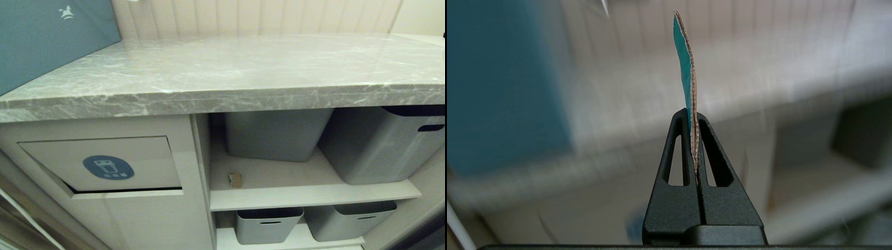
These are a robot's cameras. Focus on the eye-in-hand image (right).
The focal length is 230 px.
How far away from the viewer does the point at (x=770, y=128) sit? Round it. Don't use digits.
thirteen inches
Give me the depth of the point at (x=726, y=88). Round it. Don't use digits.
twelve inches
